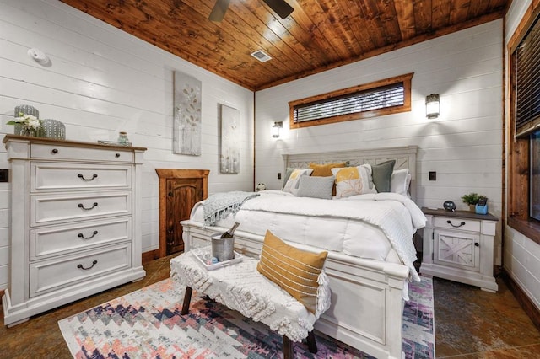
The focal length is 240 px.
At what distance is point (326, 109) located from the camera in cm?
382

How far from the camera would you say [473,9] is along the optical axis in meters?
2.54

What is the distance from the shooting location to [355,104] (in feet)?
11.7

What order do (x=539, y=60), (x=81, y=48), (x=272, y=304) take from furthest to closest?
1. (x=81, y=48)
2. (x=539, y=60)
3. (x=272, y=304)

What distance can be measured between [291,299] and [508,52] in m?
3.27

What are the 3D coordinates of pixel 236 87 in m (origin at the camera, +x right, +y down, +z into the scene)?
(-0.61, -1.70, 4.33)

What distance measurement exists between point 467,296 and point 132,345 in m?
2.75

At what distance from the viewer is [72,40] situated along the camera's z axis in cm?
241

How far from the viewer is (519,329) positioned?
1657mm

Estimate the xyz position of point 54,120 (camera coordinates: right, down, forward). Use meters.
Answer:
(-1.96, -0.54, 2.14)

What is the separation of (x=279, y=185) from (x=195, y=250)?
2552 millimetres

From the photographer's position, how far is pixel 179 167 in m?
3.40

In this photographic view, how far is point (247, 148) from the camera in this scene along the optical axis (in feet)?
15.0

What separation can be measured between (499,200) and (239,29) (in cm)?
354

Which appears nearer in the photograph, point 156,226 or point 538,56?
point 538,56

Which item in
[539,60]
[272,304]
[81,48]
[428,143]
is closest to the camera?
[272,304]

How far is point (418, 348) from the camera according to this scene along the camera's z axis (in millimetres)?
1476

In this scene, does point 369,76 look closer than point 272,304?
No

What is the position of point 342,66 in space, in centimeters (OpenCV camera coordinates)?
(113, -175, 363)

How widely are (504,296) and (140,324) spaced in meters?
3.09

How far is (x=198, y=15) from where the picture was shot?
2.60 metres

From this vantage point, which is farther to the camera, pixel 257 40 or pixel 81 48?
pixel 257 40

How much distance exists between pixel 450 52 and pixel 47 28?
4.34m
